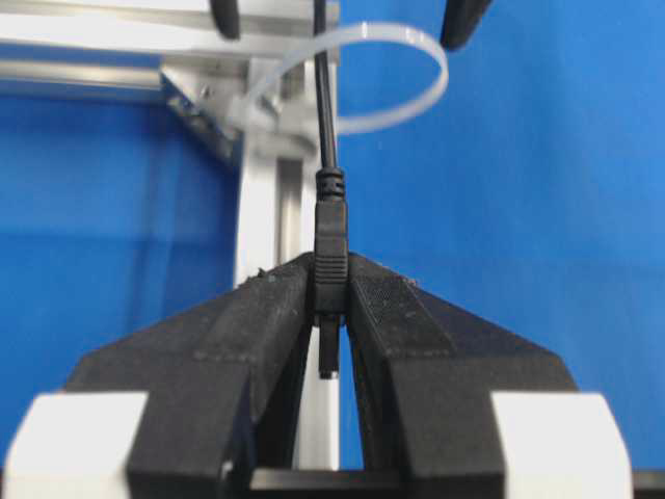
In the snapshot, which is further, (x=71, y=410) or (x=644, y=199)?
(x=644, y=199)

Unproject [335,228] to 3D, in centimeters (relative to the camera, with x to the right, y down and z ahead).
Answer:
(0.3, -0.4, 14.6)

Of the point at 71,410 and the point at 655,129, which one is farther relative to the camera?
the point at 655,129

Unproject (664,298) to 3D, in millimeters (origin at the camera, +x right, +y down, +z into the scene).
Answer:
(119, 19, 228)

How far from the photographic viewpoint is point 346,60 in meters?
0.26

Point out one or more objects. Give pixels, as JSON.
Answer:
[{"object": "thin black wire", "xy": [323, 103]}]

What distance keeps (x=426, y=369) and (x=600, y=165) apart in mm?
206

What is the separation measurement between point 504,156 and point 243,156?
0.335 ft

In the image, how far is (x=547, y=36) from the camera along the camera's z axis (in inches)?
10.96

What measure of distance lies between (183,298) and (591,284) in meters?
0.14

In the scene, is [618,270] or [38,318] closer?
[38,318]

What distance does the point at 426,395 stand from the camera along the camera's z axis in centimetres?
6.9

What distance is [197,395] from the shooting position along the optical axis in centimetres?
6.9

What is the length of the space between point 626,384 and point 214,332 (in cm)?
17.1

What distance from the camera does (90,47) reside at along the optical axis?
0.21m

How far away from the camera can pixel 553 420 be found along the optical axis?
0.07 metres

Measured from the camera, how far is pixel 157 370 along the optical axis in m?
0.07

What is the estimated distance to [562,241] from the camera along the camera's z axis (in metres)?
0.23
